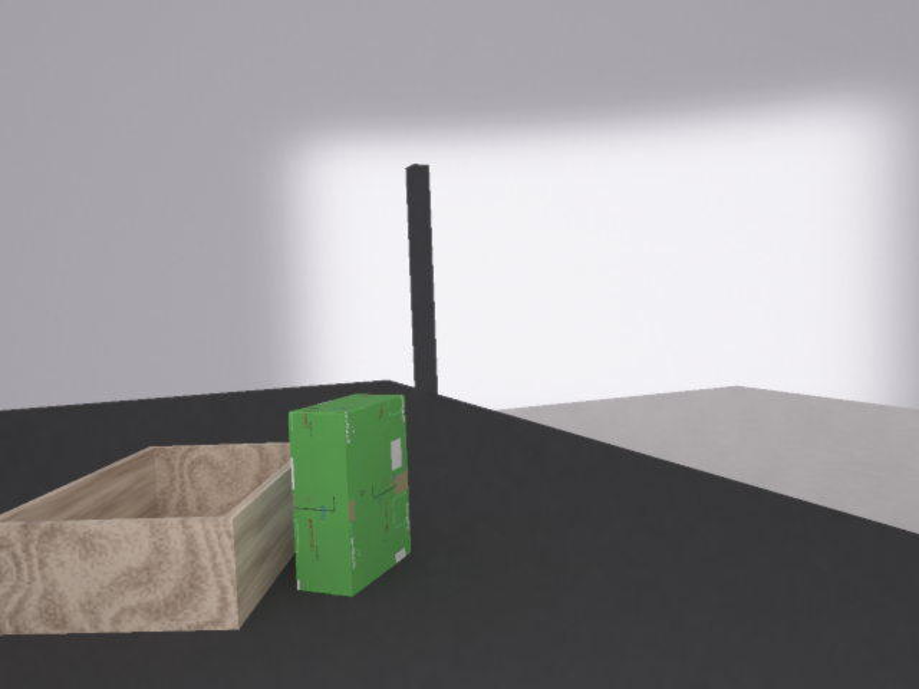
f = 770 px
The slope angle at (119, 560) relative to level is 90°.
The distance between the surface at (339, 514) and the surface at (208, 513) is 26.4 cm.
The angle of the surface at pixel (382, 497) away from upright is 0°.
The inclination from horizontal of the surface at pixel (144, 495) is 90°.
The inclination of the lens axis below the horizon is 4°.
